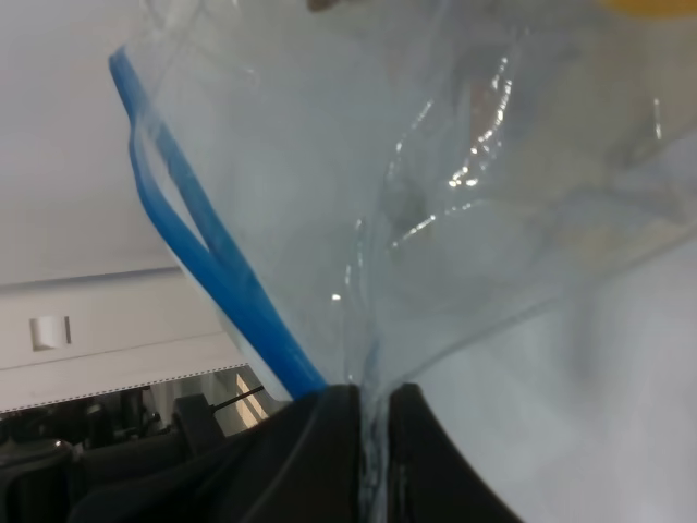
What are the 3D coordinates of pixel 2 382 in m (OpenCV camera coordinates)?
(-0.728, 0.251, 1.402)

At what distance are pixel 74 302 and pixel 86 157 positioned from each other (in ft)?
2.09

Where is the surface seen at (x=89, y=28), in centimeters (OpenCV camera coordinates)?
(-27.8, -24.9, 71.3)

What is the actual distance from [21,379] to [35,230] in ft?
2.23

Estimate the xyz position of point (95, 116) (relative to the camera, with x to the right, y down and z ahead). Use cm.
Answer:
(-30.0, -17.2, 78.5)

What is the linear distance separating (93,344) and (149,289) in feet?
0.58

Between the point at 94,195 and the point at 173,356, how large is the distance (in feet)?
2.51

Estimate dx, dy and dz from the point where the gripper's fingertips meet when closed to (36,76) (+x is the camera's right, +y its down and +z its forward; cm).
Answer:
(-34.5, -23.3, 60.9)

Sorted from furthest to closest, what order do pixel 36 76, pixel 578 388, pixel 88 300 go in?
pixel 88 300 → pixel 36 76 → pixel 578 388

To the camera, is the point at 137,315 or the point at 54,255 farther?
the point at 137,315

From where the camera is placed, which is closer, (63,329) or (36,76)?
(36,76)

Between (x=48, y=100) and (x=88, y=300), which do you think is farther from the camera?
(x=88, y=300)

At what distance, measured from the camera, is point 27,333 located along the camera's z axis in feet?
4.49

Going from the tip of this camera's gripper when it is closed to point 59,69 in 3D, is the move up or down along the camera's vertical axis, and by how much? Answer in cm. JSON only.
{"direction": "up", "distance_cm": 24.2}

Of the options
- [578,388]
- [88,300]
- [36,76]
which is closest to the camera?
[578,388]

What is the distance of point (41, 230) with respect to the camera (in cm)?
87.4

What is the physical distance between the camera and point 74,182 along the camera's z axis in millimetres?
837

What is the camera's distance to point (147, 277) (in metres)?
1.40

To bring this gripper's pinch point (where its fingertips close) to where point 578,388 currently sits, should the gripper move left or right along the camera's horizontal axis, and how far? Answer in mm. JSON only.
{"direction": "right", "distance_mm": 80}

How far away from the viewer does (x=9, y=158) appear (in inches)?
31.03

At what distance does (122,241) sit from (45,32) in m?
0.31

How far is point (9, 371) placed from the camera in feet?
4.59

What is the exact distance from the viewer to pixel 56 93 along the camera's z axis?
75.0cm

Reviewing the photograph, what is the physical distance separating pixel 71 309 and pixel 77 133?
2.245 feet

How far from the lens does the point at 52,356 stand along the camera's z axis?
1425mm

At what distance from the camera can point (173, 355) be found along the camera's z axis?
155.4 cm

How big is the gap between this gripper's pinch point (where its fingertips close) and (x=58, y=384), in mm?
1501
